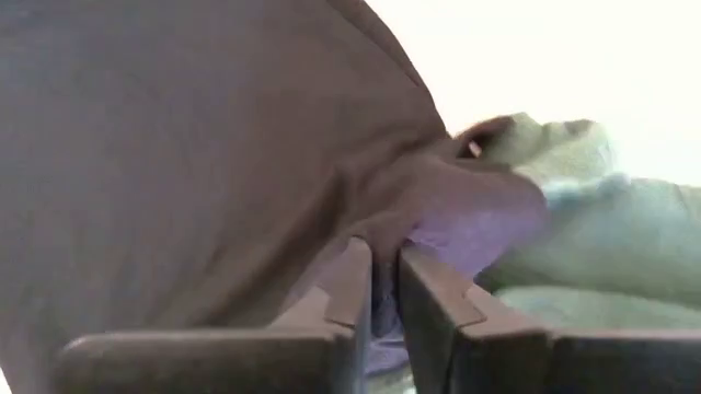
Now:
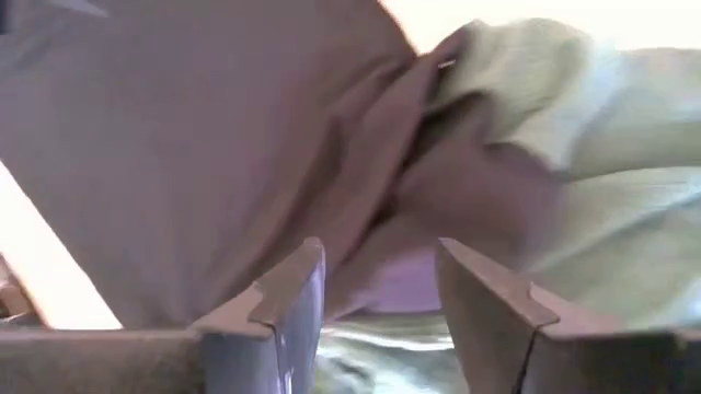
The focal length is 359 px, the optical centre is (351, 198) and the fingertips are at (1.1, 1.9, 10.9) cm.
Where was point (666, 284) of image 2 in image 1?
out of view
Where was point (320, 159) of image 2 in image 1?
[313, 214]
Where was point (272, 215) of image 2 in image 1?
[246, 261]
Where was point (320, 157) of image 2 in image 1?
[314, 212]
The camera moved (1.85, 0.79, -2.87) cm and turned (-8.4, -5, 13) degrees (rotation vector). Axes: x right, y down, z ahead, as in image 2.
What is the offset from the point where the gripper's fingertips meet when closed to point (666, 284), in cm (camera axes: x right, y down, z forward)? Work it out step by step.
Match in image 1: out of view, so can't triangulate
Estimated depth ≈ 18.4 cm
Right of the camera ≈ 16.4 cm
Down from the camera ≈ 4.5 cm
Offset = (right, down, depth) − fingertips = (16.4, 4.5, 18.4) − (1.1, 1.9, 10.9) = (15.3, 2.6, 7.5) cm
Is that point where the fingertips would close? no
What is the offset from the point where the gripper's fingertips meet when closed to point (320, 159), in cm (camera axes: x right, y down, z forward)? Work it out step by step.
Match in image 1: (313, 214)
Lens distortion: small
Corrected for the turn = (313, 214) rotated by (8.4, 5, -13) degrees = (343, 166)
Shift in x = 343 − 320 = 23 px
Pixels from centre = 343 − 351 = -8 px
Depth = (focal length × move right − pixels from centre × move ahead) / shift = (359 × 1.85 − (-8) × (-2.87)) / 23 = (664.15 − 22.96) / 23 = 641.19 / 23 = 27.9 cm
Right of the camera = (x − centre x) × depth / focal length = (320 − 351) × 27.9 / 359 = -2.4 cm
Down from the camera = (y − centre y) × depth / focal length = (159 − 198) × 27.9 / 359 = -3.0 cm
Offset = (right, down, depth) − fingertips = (-2.4, -3.0, 27.9) − (1.1, 1.9, 10.9) = (-3.5, -4.9, 17.0) cm
Is that point where the fingertips would close? no
